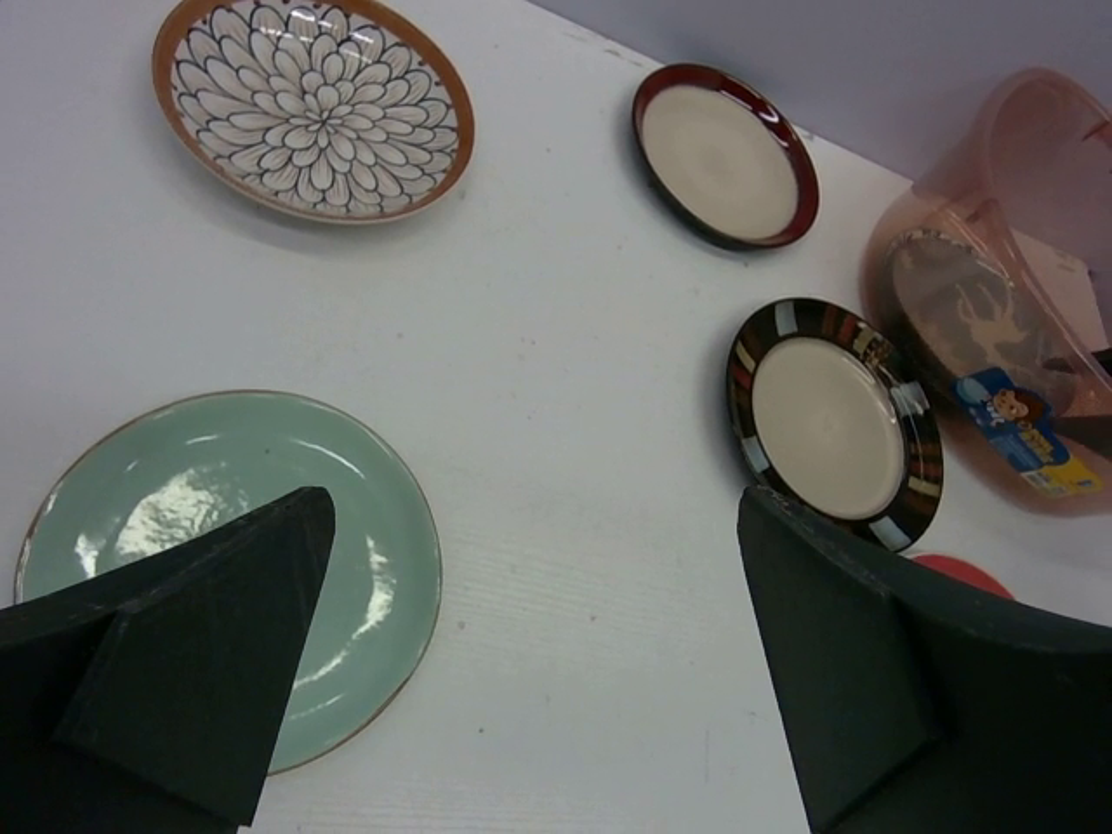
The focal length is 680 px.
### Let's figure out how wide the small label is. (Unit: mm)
49 mm.

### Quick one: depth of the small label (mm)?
547 mm.

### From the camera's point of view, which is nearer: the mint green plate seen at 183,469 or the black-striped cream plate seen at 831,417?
The mint green plate.

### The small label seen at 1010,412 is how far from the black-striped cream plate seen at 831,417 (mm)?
142 mm.

